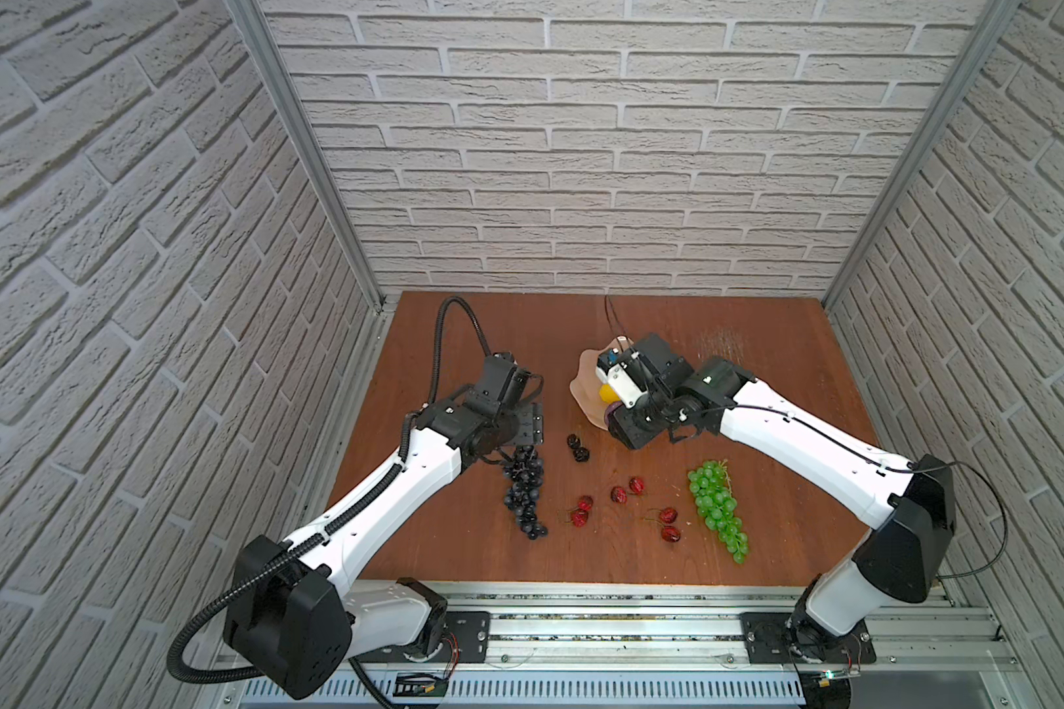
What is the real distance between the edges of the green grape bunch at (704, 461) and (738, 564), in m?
0.18
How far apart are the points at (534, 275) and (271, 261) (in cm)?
57.4
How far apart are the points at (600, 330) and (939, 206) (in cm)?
73.5
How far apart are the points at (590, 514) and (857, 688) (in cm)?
48.0
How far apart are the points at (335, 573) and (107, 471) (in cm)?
36.5
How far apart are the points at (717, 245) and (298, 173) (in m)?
0.92
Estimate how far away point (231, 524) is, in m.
0.75
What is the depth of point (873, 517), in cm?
46.7
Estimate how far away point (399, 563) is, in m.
0.83
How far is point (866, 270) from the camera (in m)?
1.14
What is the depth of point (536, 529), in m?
0.84
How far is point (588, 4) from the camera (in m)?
0.77
